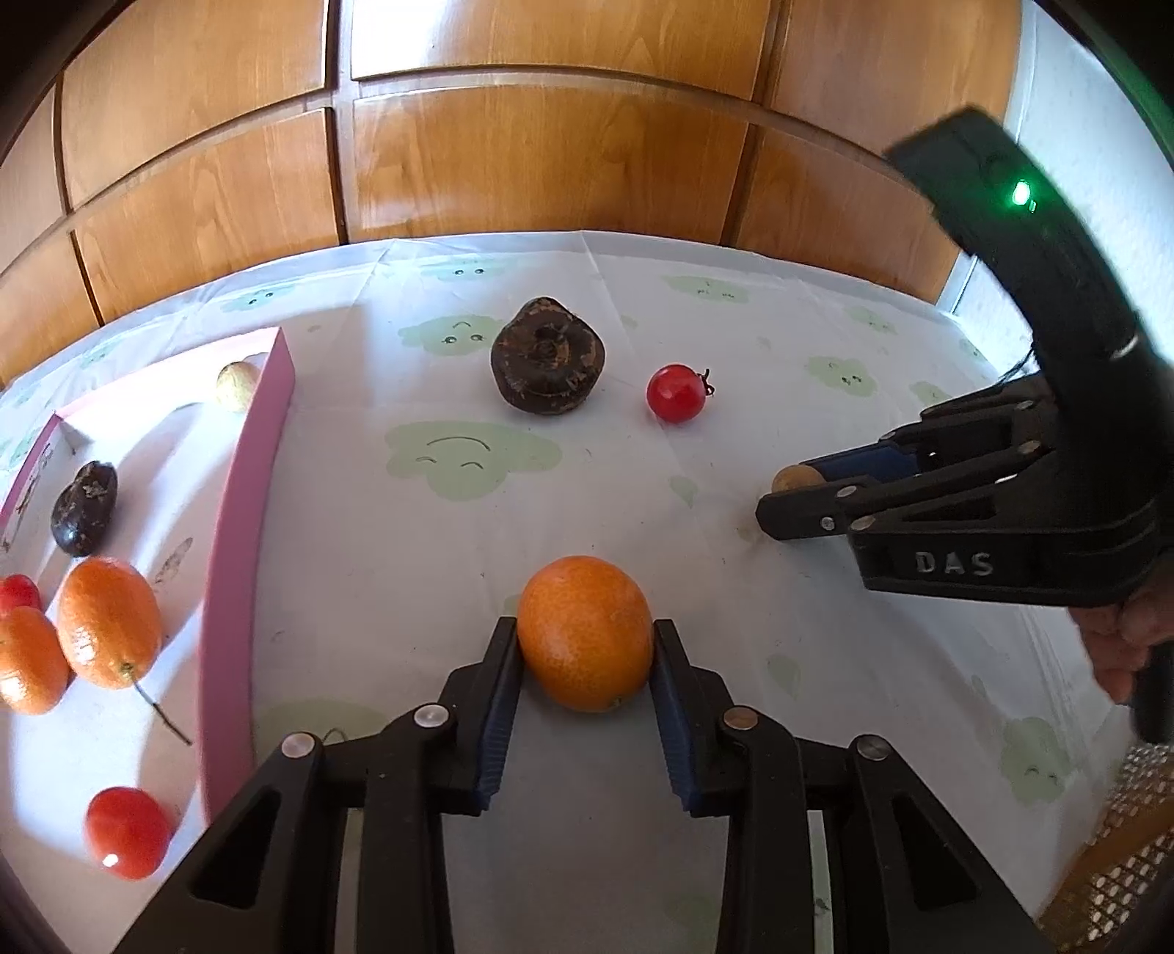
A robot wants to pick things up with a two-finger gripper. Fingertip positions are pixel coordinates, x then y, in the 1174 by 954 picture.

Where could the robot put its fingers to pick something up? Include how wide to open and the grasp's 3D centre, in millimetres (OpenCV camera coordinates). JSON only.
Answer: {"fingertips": [[453, 362], [643, 384]], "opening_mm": 86, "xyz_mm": [-16, -61, 191]}

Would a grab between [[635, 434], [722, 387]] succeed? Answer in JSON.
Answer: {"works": true}

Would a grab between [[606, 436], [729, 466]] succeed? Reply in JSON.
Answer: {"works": false, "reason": "misses"}

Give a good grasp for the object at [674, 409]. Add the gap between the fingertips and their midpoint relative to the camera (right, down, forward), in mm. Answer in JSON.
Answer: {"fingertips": [[617, 390], [726, 418]], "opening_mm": 50, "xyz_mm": [40, -48, 194]}

